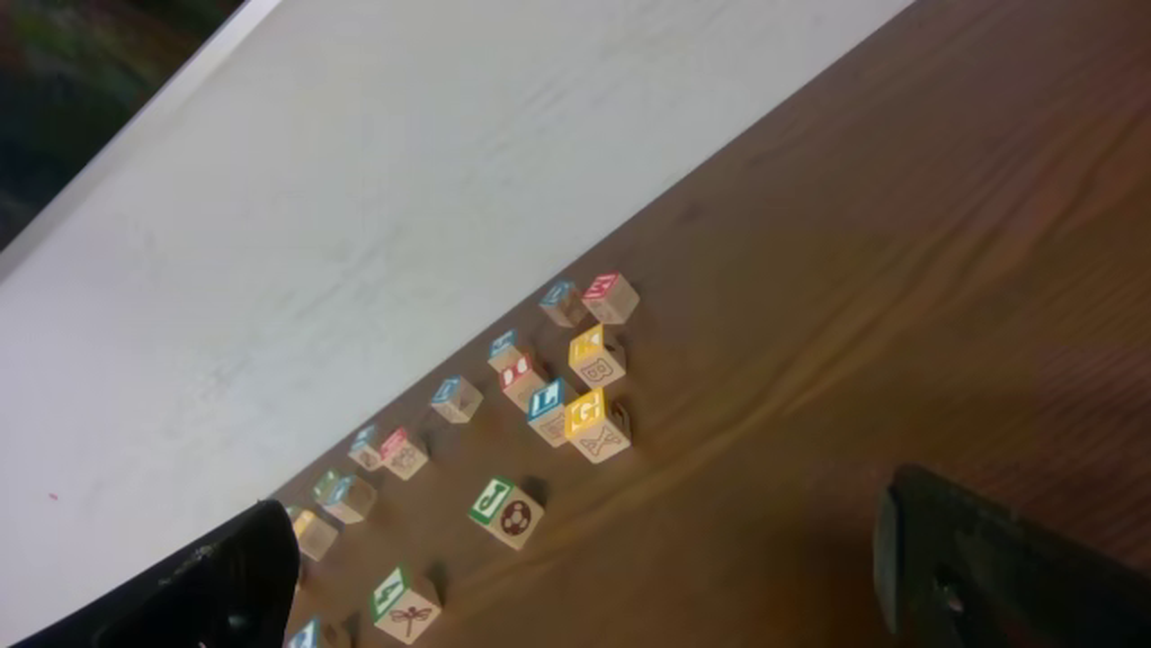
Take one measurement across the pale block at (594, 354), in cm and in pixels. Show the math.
Actual span ~ 4.0 cm
Edge pixels: (583, 335), (612, 382)
Apparent span = sqrt((612 - 583)**2 + (382 - 335)**2) = 55 px
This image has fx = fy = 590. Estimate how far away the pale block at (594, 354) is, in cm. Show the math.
Depth = focal length * actual span / apparent span = 590 * 4.0 / 55 = 42.9 cm
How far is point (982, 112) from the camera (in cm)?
37.4
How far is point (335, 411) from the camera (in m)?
0.68
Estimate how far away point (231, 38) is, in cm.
49.5
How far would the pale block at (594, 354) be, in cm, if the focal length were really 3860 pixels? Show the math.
Depth = focal length * actual span / apparent span = 3860 * 4.0 / 55 = 280.7 cm
